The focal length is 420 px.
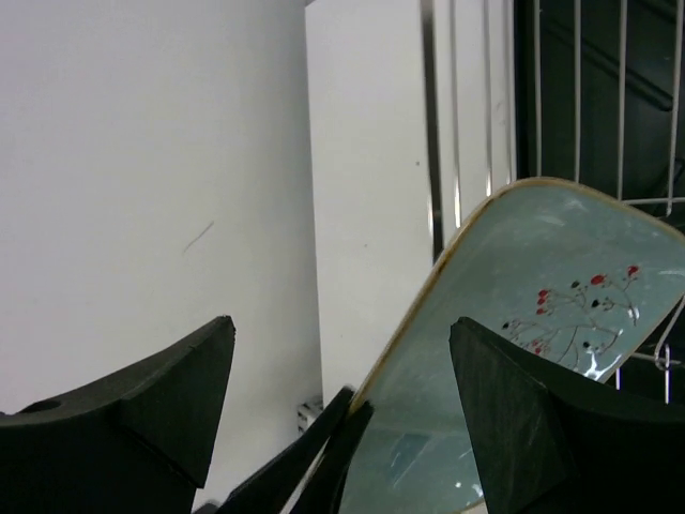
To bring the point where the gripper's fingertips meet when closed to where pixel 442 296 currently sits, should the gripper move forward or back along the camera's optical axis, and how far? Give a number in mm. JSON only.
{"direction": "forward", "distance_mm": 35}

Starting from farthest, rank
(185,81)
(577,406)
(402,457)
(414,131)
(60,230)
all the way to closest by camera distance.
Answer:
1. (185,81)
2. (60,230)
3. (414,131)
4. (402,457)
5. (577,406)

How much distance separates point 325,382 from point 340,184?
346mm

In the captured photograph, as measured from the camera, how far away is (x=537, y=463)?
0.08 metres

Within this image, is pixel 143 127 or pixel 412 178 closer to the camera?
pixel 412 178

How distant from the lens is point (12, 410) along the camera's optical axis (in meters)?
0.57

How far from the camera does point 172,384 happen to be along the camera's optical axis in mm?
95

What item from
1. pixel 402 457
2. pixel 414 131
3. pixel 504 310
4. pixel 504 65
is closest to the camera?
pixel 504 310

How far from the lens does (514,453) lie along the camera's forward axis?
0.10m

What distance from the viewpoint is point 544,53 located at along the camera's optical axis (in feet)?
1.13

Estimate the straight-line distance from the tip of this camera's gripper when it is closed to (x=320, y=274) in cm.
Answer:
56.6

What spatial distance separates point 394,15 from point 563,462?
0.56m

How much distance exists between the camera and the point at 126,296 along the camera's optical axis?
640 mm

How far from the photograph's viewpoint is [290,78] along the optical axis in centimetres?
76.6

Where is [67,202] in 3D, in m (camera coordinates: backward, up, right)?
(-0.583, 0.083, -0.395)

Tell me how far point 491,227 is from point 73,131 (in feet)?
2.05

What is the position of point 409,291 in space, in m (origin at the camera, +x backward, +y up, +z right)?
(-0.549, -0.038, 0.077)

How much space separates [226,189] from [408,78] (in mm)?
364

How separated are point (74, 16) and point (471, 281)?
26.37 inches

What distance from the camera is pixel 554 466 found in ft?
0.25

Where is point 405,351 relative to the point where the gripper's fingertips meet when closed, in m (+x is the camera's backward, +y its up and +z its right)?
(-0.045, -0.020, 0.028)

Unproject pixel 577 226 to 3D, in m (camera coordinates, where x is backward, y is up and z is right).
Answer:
(-0.175, 0.015, 0.095)

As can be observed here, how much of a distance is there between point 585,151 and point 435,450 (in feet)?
0.85

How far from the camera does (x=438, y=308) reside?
0.616 ft

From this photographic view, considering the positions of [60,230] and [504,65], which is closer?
[504,65]

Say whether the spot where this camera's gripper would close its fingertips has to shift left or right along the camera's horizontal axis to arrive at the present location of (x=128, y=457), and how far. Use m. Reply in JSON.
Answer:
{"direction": "left", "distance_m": 0.037}

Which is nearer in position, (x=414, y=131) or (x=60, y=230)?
(x=414, y=131)
